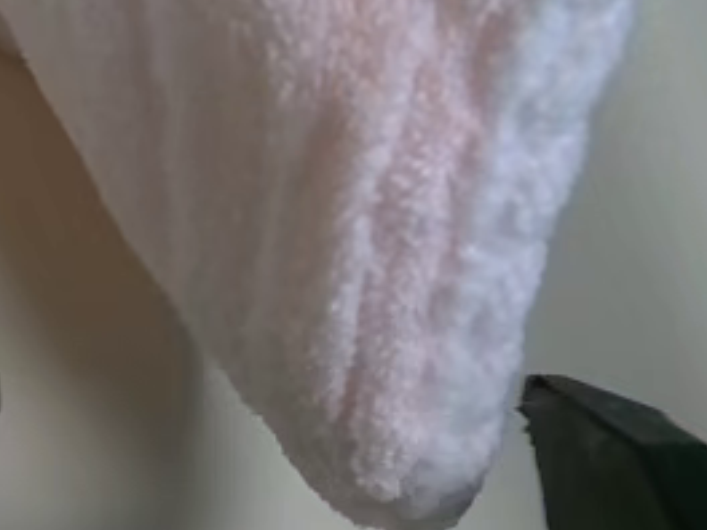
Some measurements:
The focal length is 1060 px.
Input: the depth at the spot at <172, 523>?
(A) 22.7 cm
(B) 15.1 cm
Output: (B) 15.1 cm
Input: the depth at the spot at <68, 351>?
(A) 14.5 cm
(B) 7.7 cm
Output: (A) 14.5 cm
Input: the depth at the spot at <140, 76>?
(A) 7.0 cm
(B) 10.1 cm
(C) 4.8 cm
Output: (B) 10.1 cm
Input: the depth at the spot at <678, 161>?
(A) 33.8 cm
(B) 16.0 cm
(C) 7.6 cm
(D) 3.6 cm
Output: (A) 33.8 cm
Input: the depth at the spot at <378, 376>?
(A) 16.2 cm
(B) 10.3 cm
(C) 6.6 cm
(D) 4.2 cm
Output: (B) 10.3 cm
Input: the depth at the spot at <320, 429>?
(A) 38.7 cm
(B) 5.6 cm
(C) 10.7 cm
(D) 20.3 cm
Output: (C) 10.7 cm
